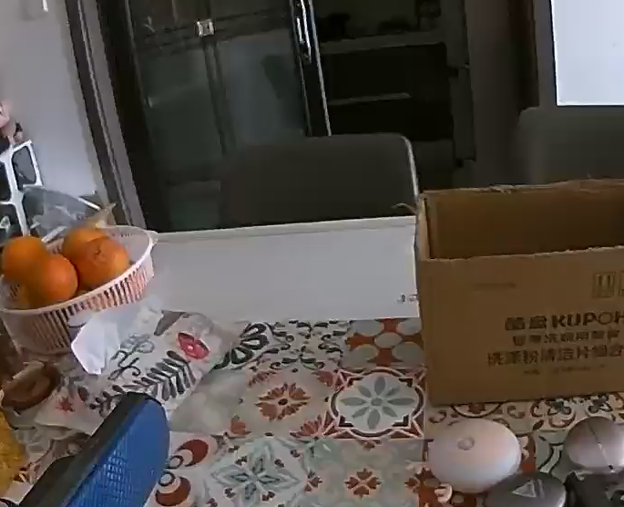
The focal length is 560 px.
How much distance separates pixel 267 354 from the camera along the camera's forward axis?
620 mm

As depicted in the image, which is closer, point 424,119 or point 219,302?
point 219,302

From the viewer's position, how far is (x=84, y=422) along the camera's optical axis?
0.502 meters

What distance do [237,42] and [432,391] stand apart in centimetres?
159.4

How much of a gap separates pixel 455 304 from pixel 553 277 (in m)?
0.079

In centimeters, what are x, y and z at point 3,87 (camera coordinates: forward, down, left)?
(192.8, -63.4, 125.7)

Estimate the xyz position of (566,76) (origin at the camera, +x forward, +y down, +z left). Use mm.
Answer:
(1472, -527, -738)

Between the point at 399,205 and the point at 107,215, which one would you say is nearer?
the point at 399,205

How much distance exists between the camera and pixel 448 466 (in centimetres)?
39.1

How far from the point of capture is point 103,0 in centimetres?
177.7

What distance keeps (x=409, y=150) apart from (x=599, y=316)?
57.6 cm

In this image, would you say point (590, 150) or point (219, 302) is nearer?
point (219, 302)

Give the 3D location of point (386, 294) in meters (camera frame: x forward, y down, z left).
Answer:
(0.690, 0.050, -0.092)

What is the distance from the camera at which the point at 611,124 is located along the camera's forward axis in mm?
927

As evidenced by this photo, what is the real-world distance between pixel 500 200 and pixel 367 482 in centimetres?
29.2

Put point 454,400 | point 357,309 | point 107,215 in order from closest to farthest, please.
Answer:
point 454,400 → point 357,309 → point 107,215

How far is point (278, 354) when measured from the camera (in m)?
0.616

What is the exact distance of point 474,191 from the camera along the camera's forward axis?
1.714 ft

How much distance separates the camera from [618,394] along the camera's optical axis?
44.1 centimetres

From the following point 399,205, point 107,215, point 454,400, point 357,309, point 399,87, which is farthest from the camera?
point 399,87

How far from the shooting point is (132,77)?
189.4 centimetres

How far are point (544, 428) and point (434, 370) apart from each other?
10.9cm

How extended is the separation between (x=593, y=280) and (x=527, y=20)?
1411mm
